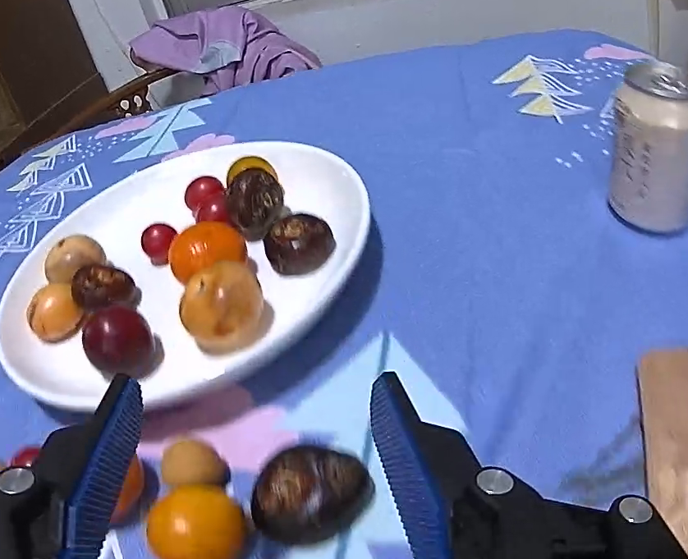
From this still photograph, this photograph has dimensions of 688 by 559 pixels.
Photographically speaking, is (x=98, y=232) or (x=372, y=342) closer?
(x=372, y=342)

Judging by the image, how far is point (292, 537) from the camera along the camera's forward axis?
174 mm

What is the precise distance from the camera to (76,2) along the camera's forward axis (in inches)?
47.06

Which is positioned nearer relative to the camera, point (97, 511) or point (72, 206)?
point (97, 511)

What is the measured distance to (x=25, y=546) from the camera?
5.8cm

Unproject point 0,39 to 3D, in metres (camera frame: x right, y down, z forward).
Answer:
(-0.831, -0.600, 0.936)

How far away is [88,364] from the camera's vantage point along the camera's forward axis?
27.1cm

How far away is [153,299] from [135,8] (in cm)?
130.9

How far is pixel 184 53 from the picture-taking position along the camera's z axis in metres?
1.061

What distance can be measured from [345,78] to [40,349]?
1.377 feet

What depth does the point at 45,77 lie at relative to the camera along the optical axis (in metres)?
1.121

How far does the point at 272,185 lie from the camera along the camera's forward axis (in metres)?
0.325

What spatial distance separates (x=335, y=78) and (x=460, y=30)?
887 millimetres

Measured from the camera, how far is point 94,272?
0.291 m

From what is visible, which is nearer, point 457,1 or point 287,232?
point 287,232

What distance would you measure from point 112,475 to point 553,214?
29.4 cm

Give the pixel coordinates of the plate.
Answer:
(338,263)

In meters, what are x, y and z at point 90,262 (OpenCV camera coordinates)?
(-0.171, -0.011, 0.314)
